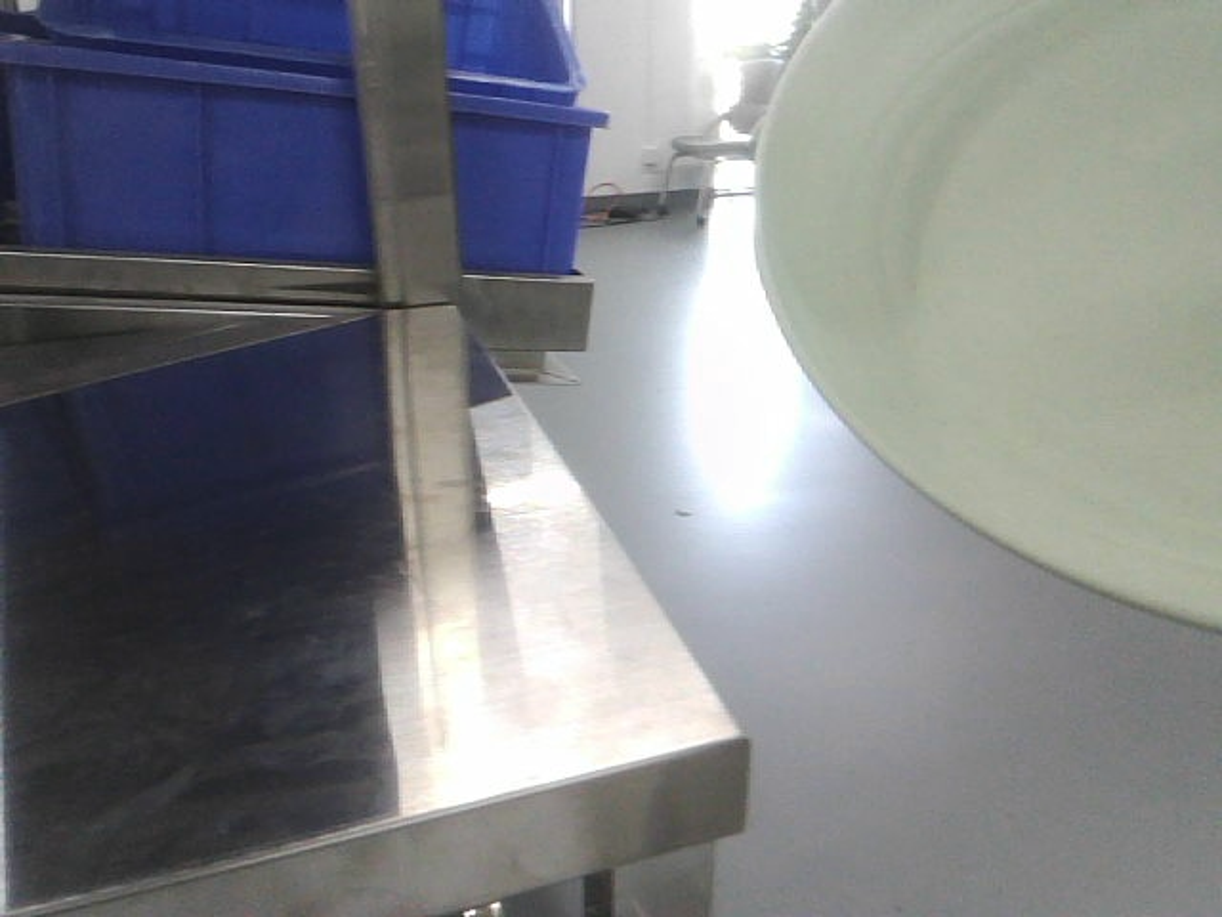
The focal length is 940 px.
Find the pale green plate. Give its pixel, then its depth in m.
(965, 209), 0.241 m
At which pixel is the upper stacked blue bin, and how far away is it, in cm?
(487, 42), 109.8 cm
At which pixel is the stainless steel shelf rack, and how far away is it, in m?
(98, 318), 0.717 m
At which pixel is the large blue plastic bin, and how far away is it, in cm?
(102, 148), 73.2 cm
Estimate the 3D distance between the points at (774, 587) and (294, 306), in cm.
122.1
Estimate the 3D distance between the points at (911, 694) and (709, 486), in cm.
83.7
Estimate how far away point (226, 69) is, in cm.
73.6
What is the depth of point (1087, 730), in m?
1.411
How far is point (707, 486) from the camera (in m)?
2.247
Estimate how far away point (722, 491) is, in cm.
218.3
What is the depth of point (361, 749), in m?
0.283
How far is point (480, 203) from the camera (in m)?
0.839
